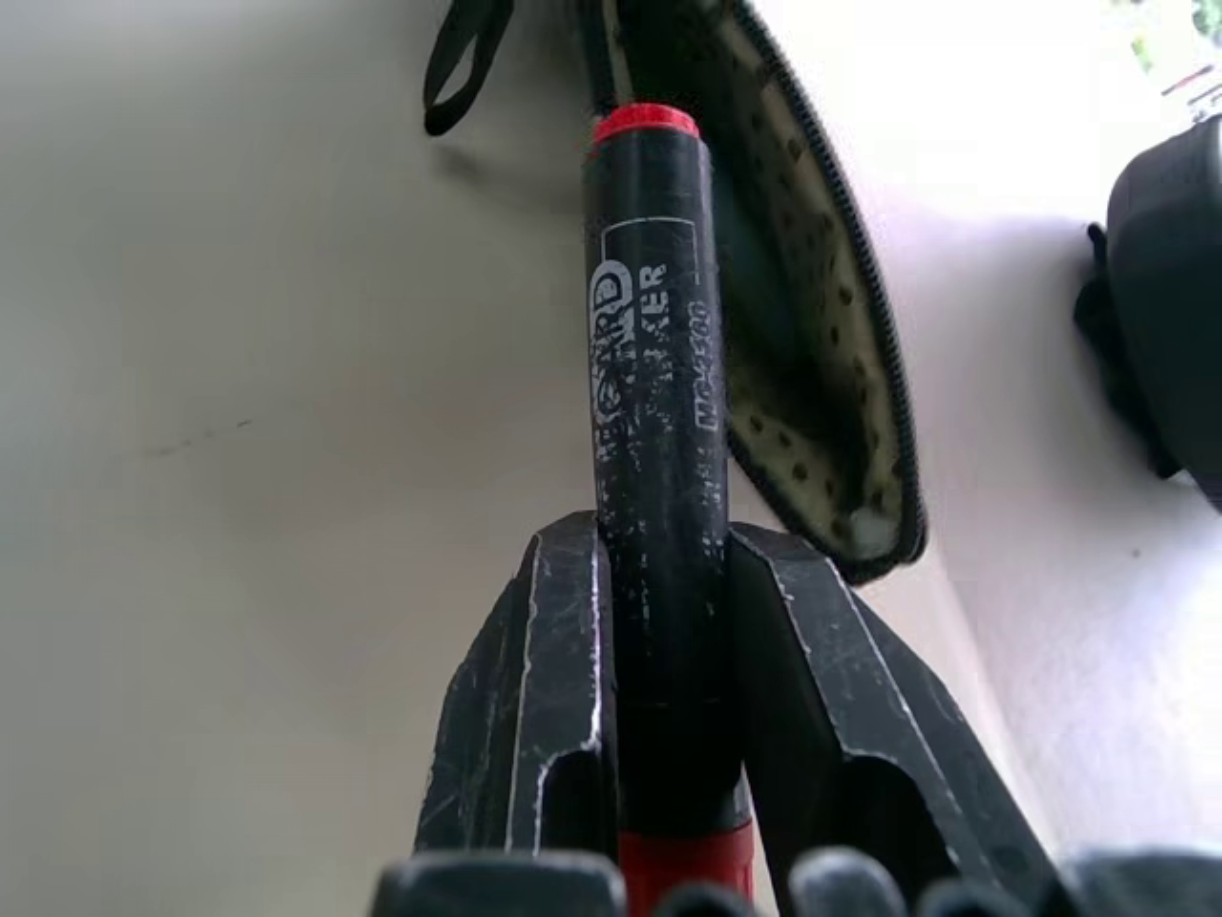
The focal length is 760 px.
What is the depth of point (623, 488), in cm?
9.0
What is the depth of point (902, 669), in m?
0.064
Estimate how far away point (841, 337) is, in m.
0.166
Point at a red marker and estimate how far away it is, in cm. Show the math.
Pixel: (655, 440)
Endpoints: (598, 512), (726, 505)
Size in pixels = sqrt((726 - 598)^2 + (512 - 505)^2) = 128 px
Actual size: about 1.5 cm
Distance from the camera = focal length * actual size / size in pixels = 760 * 1.5 / 128 = 8.9 cm
